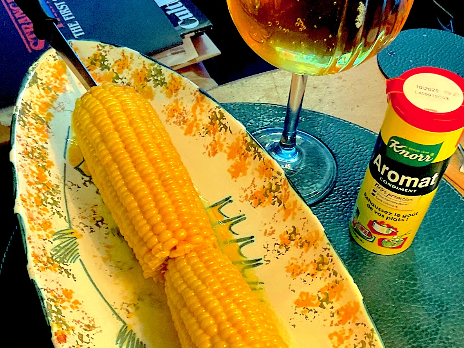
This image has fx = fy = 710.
Now find how far the knorr aromat shaker seen at [411, 156] is from the knife with black handle seen at [37, 8]. Use mm.

276 millimetres.

Now find how far the surface at [114, 166] is from the surface at [232, 181]. Use mm.

83 millimetres.

Now find how far the surface at [363, 28] is from the surface at [412, 115]. Use mm.

59 millimetres.

Tell me the distance from the viewpoint to the knorr aromat shaker seen at [411, 156]. Use mm.

428 millimetres.

Tell me which of the surface at [363, 28] and the knife with black handle seen at [37, 8] is more distant from the lens.

The knife with black handle seen at [37, 8].

